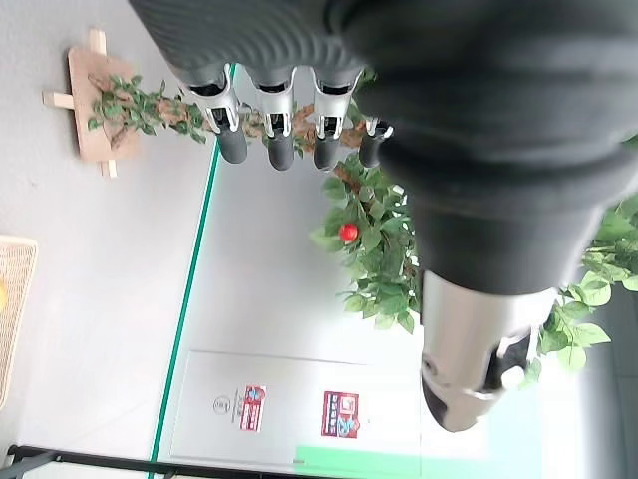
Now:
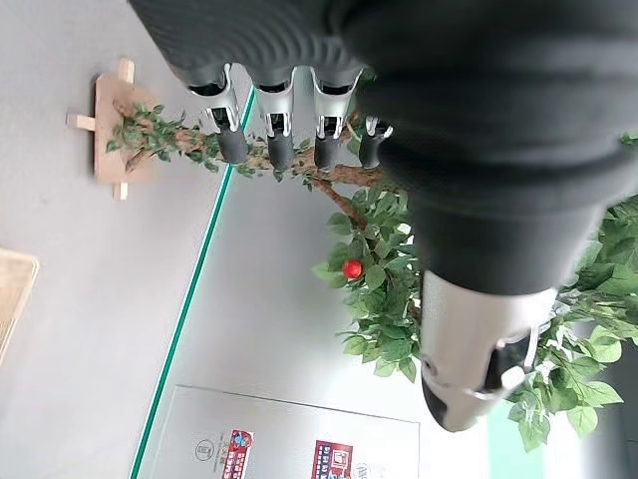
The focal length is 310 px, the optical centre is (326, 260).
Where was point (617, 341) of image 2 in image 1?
[607, 285]
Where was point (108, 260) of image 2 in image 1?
[107, 239]
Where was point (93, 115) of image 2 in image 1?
[69, 91]
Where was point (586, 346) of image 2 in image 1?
[577, 291]
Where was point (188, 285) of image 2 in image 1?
[190, 258]
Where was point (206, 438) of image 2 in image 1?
[222, 394]
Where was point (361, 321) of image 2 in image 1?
[360, 281]
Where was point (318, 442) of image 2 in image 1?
[326, 392]
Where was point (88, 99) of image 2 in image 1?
[61, 74]
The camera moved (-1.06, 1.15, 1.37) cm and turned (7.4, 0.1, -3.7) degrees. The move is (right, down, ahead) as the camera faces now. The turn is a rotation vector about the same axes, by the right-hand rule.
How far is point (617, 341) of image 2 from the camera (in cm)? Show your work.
In image 1: (607, 285)
Lens distortion: small
Corrected for the turn = (607, 285) rotated by (-7.4, -0.1, 3.7) degrees = (609, 345)
Disparity in x = 609 - 617 = -8 px, too small to triangulate
Depth by eye ≈ 58.7 cm
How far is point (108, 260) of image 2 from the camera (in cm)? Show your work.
In image 1: (107, 239)
Lens distortion: small
Corrected for the turn = (107, 239) rotated by (-7.4, -0.1, 3.7) degrees = (107, 265)
Disparity in y = 265 - 260 = 5 px, too small to triangulate
Depth by eye ≈ 75.4 cm
